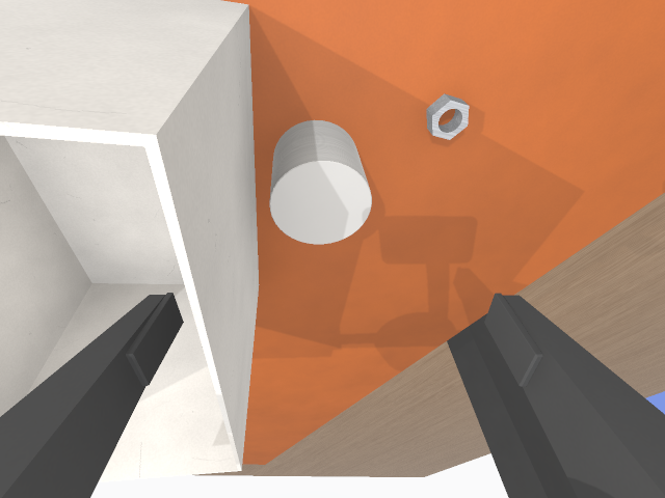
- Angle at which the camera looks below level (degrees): 46
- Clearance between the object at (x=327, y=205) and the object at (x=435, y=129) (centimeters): 3.5
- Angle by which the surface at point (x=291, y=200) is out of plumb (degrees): 90
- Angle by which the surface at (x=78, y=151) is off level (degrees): 0
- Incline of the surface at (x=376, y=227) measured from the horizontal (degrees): 0
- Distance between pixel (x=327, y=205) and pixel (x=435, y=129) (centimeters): 6.2
